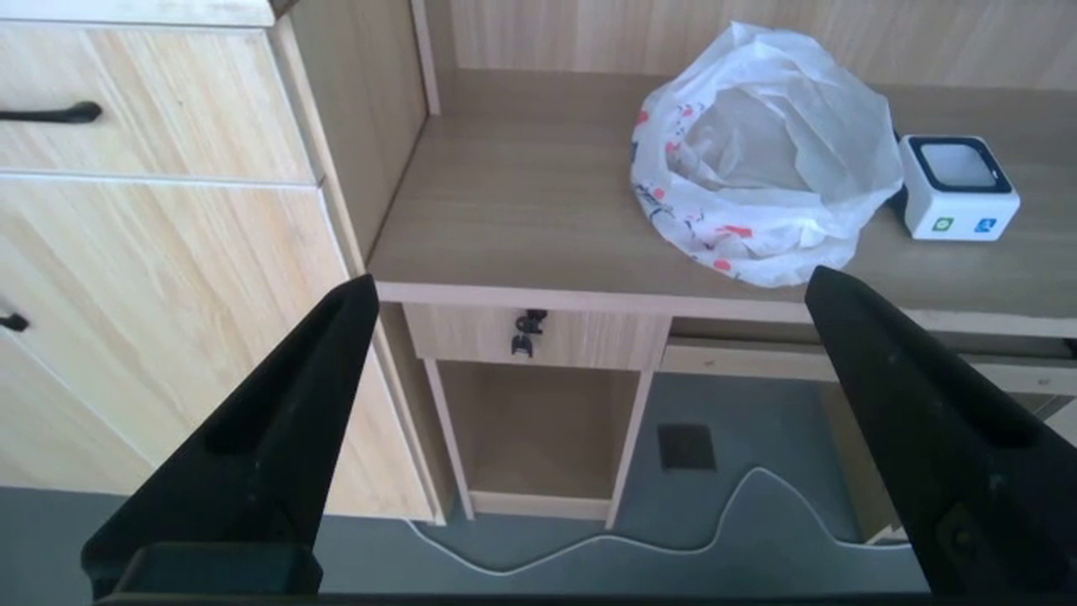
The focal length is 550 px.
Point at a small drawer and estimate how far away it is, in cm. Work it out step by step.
Position in the image: (589, 339)
Opposite edges: (412, 332), (664, 342)
Size in the image = sqrt((664 - 412)^2 + (342 - 332)^2) = 252 px
Real size: about 28.5 cm
Distance from the camera = focal length * real size / size in the image = 550 * 28.5 / 252 = 62.2 cm
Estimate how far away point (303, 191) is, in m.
0.478
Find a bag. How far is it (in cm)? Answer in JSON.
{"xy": [768, 160], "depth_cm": 67.9}
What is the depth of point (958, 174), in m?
0.588
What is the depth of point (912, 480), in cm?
9.2
